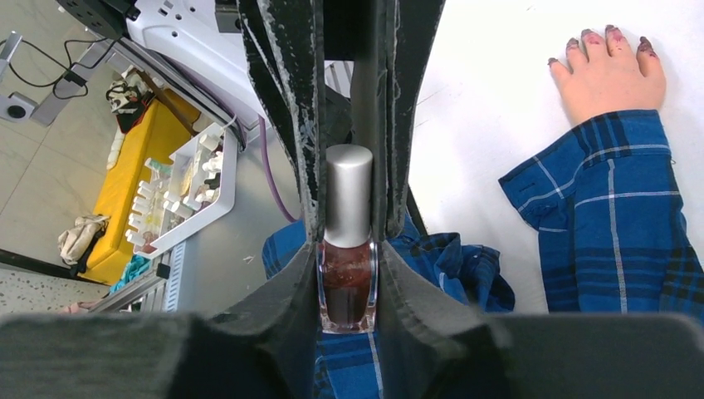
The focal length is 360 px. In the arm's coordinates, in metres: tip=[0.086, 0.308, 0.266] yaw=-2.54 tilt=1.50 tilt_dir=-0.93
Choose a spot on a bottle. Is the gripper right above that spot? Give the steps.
Bottle: pixel (345, 248)
Spot straight below the gripper: (504, 354)
Error right in the image ≈ 0.015 m (as if seen from straight overhead; perspective puts the point's pixel left of the landing spot)
Error up in the image ≈ -0.017 m (as if seen from straight overhead; perspective puts the point's pixel above the landing spot)
Image right, in the arm's axes = (cos(yaw), sin(yaw)) = (cos(-2.54), sin(-2.54)) = (-0.824, -0.566)
Image up, in the arm's axes = (-sin(yaw), cos(yaw)) = (0.566, -0.824)
Move = error right × image right + error up × image up = 0.015 × (-0.824, -0.566) + (-0.017) × (0.566, -0.824) = (-0.022, 0.006) m
New position = tip + move = (0.086, 0.308) + (-0.022, 0.006) = (0.064, 0.314) m
Distance to move = √((-0.022)² + 0.006²) = 0.023 m
Lined up (within 0.02 m)? 0.023 ≥ 0.02, so no
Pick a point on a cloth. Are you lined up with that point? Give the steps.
Cloth: pixel (593, 191)
Spot straight below the gripper: (504, 354)
Error right in the image ≈ 0.111 m
Error up in the image ≈ 0.107 m
Image right, in the arm's axes = (cos(yaw), sin(yaw)) = (cos(-2.54), sin(-2.54)) = (-0.824, -0.566)
Image up, in the arm's axes = (-sin(yaw), cos(yaw)) = (0.566, -0.824)
Move = error right × image right + error up × image up = 0.111 × (-0.824, -0.566) + 0.107 × (0.566, -0.824) = (-0.031, -0.151) m
New position = tip + move = (0.086, 0.308) + (-0.031, -0.151) = (0.055, 0.157) m
Distance to move = √((-0.031)² + (-0.151)²) = 0.154 m
Lined up (within 0.02 m)? 0.154 ≥ 0.02, so no
